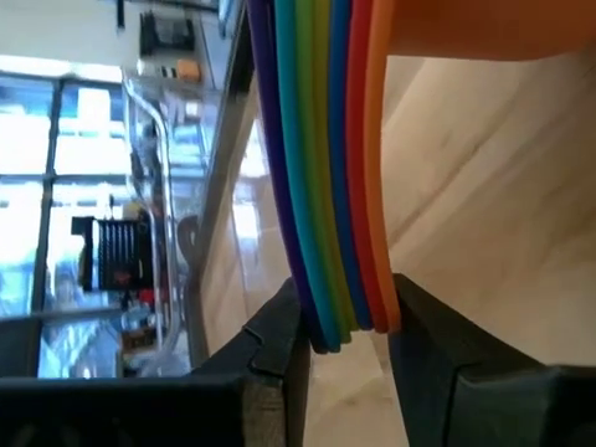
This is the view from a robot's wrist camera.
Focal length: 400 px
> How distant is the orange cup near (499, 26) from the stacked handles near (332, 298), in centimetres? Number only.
6.6
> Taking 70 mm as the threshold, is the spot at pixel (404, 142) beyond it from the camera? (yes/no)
yes
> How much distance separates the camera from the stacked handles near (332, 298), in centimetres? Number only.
8.0
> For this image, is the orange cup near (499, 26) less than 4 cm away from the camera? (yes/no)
no
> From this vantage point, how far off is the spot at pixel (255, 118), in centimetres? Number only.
32.1
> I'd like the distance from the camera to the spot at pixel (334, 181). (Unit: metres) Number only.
0.073
